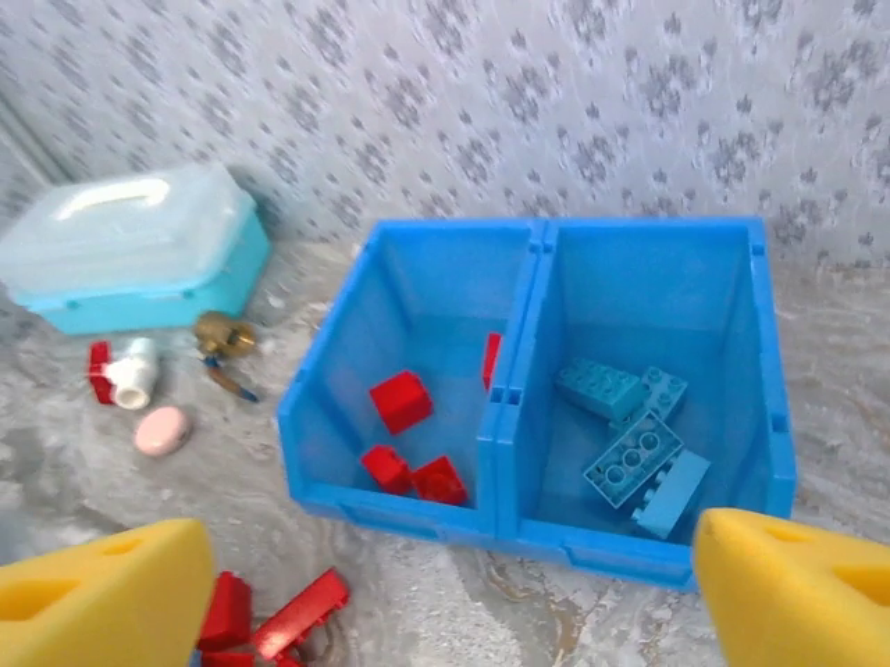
<question>Which direction word would guide someone correctly about where the blue brick at column 634, row 457 is relative to the red lego at column 403, row 402, right or left?</question>
<answer>right</answer>
<question>If a lid made to fit the blue bin at column 632, row 295 were put over the blue brick at column 634, row 457, would it be too small?</question>
<answer>no</answer>
<question>A sideways reach starts at the blue brick at column 634, row 457 and ends at the red lego at column 403, row 402. Which image direction is that, right or left?</question>
<answer>left</answer>
<question>Which would less easily pass through a narrow gap, the blue brick at column 634, row 457 or the blue bin at column 632, row 295?</question>
<answer>the blue bin</answer>
